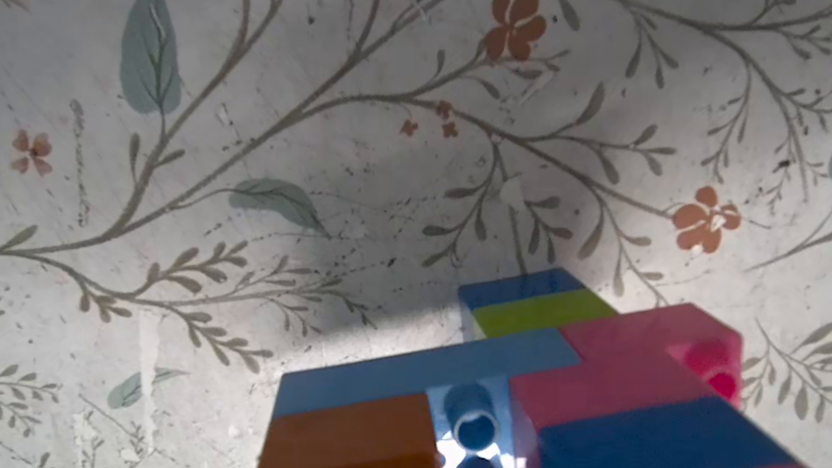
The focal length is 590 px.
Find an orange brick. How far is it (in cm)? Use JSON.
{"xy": [352, 450], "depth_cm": 10.2}
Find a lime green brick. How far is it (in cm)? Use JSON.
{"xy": [551, 311], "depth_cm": 14.3}
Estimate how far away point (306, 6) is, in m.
0.14
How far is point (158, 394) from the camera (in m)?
0.17
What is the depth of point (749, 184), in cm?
16.8
